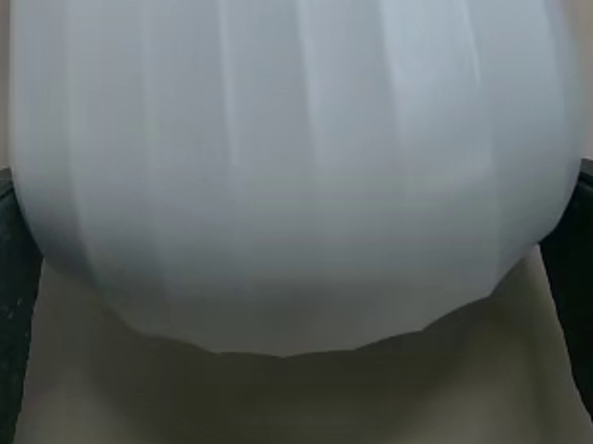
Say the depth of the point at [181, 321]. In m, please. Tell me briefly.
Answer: The point at [181, 321] sits 0.075 meters from the camera.
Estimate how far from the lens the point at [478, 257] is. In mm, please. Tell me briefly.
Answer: The z-distance from the camera to the point at [478, 257] is 74 millimeters.
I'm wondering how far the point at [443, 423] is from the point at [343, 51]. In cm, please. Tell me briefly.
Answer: The point at [343, 51] and the point at [443, 423] are 4.6 centimeters apart.
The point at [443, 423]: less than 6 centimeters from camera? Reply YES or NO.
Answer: NO
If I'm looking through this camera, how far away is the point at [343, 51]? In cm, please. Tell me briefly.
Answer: The point at [343, 51] sits 7.1 centimeters from the camera.
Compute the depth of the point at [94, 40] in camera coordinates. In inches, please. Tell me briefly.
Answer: Measured from the camera, the point at [94, 40] is 2.9 inches away.
